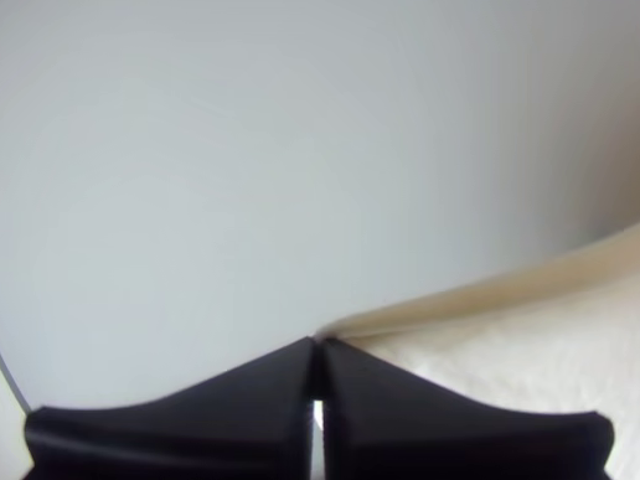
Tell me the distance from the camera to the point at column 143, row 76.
It's roughly 69.6 centimeters from the lens.

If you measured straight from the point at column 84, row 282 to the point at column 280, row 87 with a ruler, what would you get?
Just about 52.9 centimeters.

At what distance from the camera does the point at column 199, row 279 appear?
I'd say 76.8 centimeters.

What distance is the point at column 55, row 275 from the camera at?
Roughly 74.2 centimeters from the viewpoint.

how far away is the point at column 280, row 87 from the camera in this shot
72.4 centimeters, roughly.

